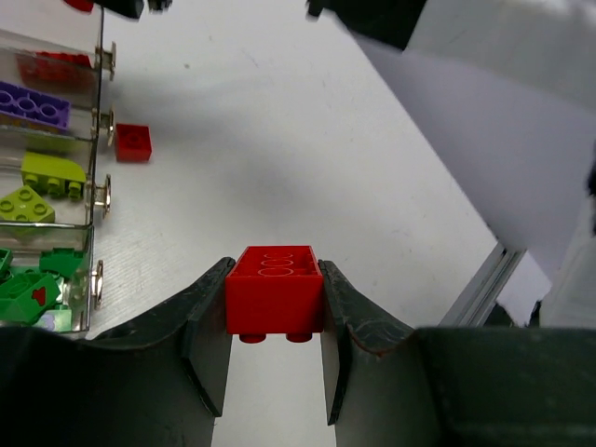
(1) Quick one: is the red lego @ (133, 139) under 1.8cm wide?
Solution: No
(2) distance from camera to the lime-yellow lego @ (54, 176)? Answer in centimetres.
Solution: The depth is 30.7cm.
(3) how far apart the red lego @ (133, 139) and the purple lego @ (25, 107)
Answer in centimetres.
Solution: Straight line: 9.3cm.
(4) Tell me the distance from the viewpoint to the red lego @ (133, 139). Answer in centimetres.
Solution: Approximately 37.7cm.
